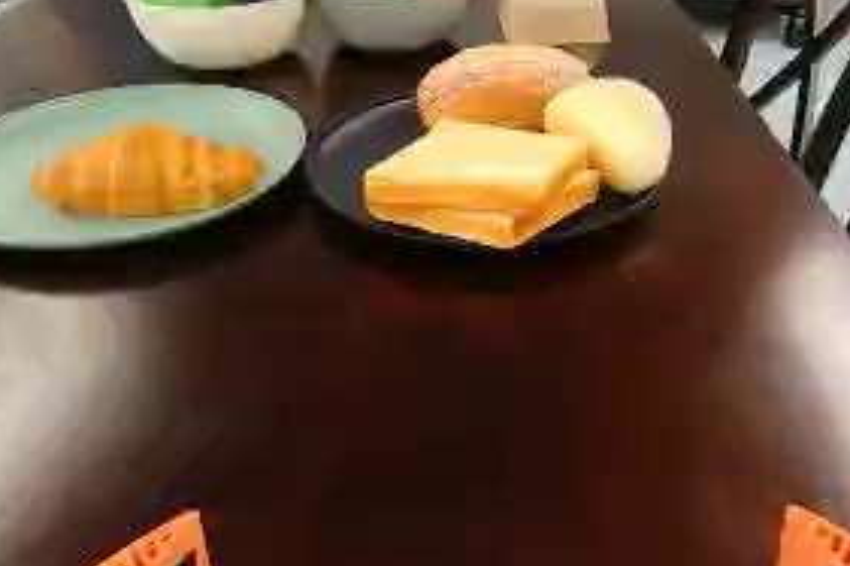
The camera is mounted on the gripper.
Q: closer one? the white bowl at [246, 34] / the round bun at [624, 125]
[a] the white bowl
[b] the round bun
A: b
Q: What distance is the dark plate from the camera at?
[a] 285 mm
[b] 556 mm
A: b
Q: will need to grip the round bun at [624, 125], how wide is it
[a] 235 mm
[b] 120 mm
[c] 61 mm
[d] 461 mm
A: c
